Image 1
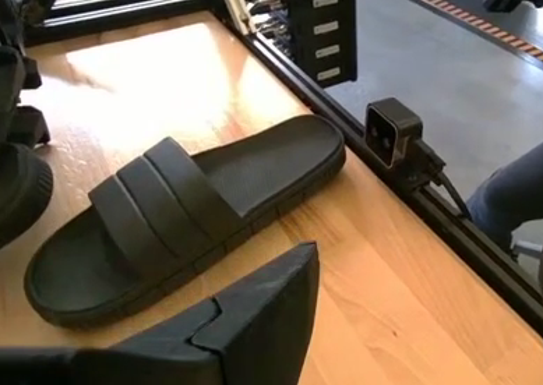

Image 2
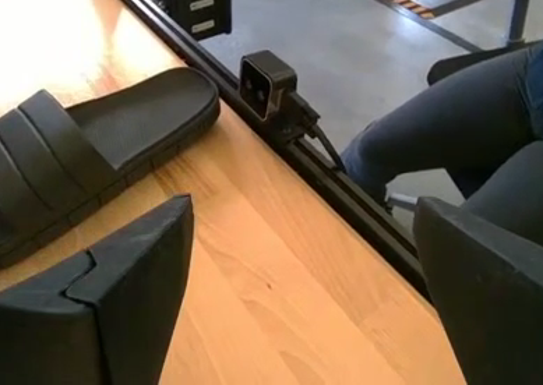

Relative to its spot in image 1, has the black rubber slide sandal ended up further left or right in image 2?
Left.

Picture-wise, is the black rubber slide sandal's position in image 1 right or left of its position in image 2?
Right.

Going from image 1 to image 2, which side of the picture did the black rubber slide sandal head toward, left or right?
Left.

